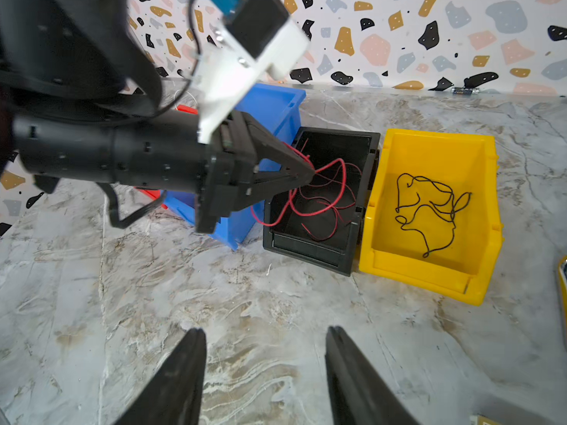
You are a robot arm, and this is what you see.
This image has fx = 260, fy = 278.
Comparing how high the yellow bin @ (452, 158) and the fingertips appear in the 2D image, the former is higher.
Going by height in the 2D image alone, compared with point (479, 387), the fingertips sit higher.
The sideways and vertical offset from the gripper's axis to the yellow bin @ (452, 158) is 0.244 m to the right and 0.027 m down.
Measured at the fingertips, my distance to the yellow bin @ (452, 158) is 0.361 m.
